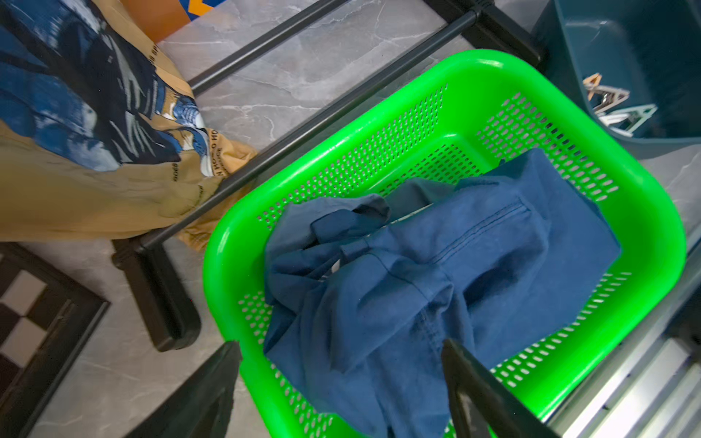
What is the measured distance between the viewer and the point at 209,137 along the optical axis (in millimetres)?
328

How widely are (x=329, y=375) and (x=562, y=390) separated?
6.66 inches

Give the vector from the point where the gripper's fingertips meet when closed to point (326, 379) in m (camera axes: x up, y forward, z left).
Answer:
(-0.057, 0.075, 0.011)

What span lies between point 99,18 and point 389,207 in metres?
0.341

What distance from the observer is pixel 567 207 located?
0.209 metres

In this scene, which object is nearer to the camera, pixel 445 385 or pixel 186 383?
pixel 186 383

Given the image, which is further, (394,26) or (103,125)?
(394,26)

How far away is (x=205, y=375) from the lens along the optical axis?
0.073 metres

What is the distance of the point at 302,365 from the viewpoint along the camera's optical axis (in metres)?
0.200

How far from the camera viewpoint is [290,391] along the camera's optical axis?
0.201 meters

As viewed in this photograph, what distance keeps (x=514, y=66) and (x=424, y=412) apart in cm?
30.5

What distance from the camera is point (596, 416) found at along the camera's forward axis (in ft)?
0.855

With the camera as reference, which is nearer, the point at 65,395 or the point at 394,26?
the point at 65,395

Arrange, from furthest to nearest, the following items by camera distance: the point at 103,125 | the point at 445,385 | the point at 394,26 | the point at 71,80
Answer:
the point at 394,26
the point at 103,125
the point at 71,80
the point at 445,385

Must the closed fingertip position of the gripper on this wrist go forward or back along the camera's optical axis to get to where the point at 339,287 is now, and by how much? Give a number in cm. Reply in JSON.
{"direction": "forward", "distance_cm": 8.3}

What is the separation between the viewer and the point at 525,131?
27.0 cm

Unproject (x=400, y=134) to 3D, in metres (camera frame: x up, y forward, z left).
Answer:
(0.088, 0.283, -0.066)

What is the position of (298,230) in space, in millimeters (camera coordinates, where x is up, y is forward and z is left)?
(-15, 264, 48)

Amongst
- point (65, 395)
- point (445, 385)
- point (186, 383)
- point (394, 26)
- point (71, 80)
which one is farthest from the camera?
point (394, 26)

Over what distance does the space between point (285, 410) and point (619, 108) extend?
53.3 centimetres

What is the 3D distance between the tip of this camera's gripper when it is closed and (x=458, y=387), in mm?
43

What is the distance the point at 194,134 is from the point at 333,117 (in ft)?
0.574

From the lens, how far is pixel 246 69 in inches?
15.20

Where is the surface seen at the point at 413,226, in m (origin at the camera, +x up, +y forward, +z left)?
(-0.009, 0.205, -0.058)

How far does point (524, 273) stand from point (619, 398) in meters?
0.238

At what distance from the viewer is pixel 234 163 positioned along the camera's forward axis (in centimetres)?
31.4

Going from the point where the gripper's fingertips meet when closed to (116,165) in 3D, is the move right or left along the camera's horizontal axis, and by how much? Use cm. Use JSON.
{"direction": "left", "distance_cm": 19.5}
